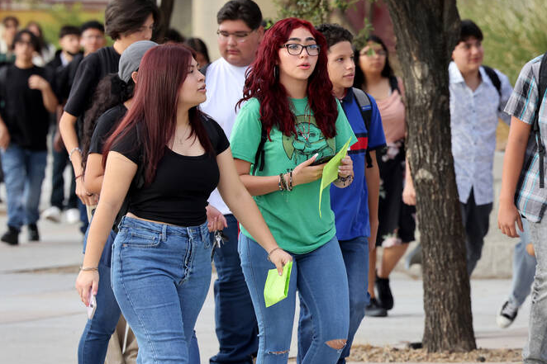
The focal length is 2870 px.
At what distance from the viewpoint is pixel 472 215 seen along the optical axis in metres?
19.4

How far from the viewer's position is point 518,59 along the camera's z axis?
26.3 meters

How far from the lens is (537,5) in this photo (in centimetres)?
2719

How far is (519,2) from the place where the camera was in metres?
28.1

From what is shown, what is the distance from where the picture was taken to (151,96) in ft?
34.7

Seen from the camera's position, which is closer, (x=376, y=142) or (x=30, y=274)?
(x=376, y=142)

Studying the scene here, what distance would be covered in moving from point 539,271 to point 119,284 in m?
3.09

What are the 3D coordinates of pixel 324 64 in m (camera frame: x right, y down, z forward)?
(0.21, -0.48, 11.76)

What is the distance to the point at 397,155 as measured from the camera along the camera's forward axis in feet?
64.9

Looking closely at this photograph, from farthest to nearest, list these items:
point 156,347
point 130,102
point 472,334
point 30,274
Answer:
point 30,274, point 472,334, point 130,102, point 156,347

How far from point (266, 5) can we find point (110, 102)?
3944cm

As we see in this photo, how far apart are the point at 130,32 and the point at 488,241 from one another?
11.1 meters

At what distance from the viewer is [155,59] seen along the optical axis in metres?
10.6

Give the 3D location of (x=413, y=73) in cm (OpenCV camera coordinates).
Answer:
(81, -62, 1655)

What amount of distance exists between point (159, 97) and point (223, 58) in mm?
4583

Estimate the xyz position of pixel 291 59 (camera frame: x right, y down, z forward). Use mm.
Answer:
(71, -494, 11507)

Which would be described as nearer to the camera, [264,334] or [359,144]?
[264,334]

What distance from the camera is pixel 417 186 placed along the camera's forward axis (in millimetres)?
16722

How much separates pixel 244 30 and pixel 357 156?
1271 mm

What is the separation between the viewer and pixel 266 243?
10924mm

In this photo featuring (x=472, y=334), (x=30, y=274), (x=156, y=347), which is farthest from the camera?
(x=30, y=274)

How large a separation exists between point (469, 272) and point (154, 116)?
7253 millimetres

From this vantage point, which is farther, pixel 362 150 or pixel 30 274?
pixel 30 274
